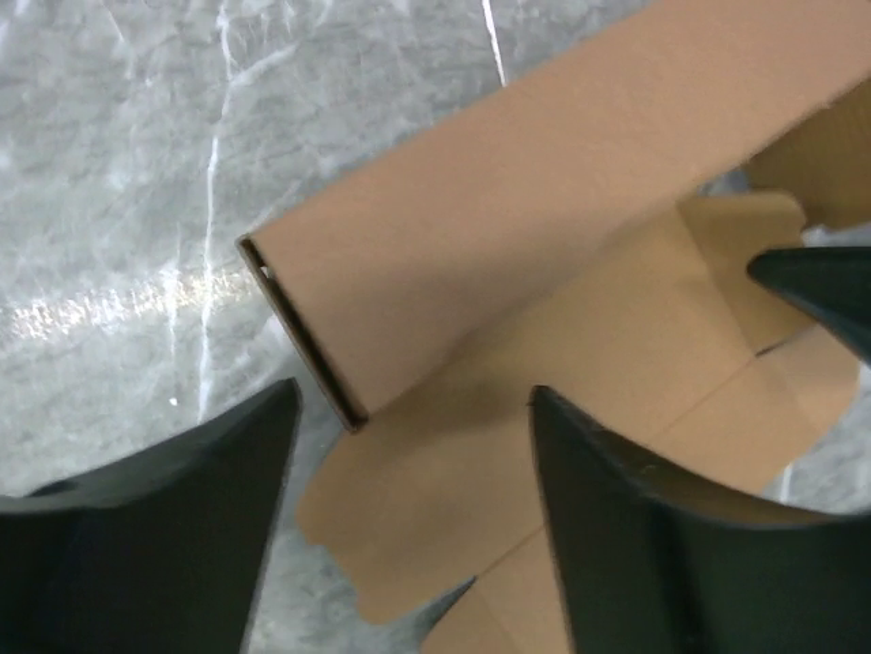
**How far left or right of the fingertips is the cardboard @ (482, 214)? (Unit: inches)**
Roughly 0.7 in right.

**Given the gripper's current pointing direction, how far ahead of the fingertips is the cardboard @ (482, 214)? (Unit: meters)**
Still 0.018 m.

